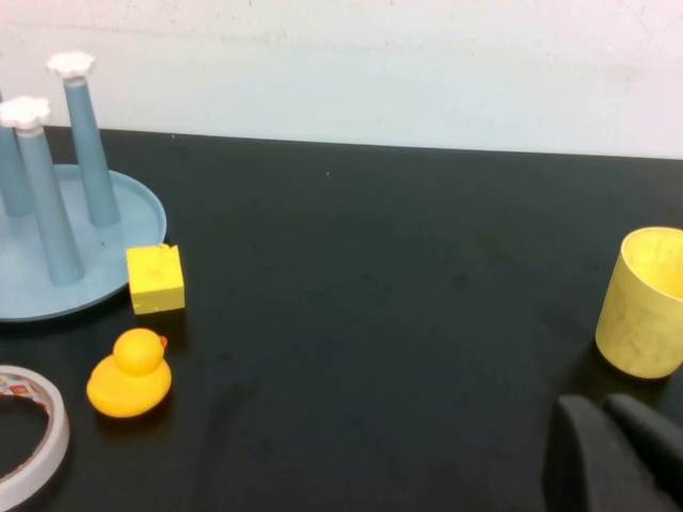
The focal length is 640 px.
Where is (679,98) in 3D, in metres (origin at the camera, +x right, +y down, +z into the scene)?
(0.276, -0.132, 0.518)

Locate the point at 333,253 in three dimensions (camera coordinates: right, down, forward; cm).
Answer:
(0.0, -0.7, 42.7)

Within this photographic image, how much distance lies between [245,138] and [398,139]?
125 millimetres

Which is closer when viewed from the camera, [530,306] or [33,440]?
[33,440]

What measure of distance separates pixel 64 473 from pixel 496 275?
279 mm

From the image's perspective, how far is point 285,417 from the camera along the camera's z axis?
331 millimetres

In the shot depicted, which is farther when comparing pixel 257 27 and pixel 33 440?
pixel 257 27

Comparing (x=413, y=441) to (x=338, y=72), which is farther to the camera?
(x=338, y=72)

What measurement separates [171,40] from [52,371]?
0.259 metres

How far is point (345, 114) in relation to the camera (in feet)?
1.691

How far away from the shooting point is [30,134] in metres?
0.322

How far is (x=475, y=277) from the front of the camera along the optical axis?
423mm

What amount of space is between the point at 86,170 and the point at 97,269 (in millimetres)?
62

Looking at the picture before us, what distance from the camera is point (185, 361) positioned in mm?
351

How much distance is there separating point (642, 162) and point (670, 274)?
20.1cm

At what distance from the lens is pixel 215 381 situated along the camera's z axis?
1.125 ft

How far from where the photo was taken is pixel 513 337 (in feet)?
1.272

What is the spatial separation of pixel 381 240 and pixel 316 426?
0.156 meters

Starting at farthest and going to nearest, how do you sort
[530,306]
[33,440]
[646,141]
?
[646,141] → [530,306] → [33,440]

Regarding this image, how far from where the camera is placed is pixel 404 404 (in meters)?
0.344

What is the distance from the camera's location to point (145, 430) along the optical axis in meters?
0.318

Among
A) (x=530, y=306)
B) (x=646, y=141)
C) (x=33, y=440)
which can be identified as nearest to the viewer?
(x=33, y=440)

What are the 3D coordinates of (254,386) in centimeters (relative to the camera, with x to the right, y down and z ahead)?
(-4.2, 6.6, 34.3)
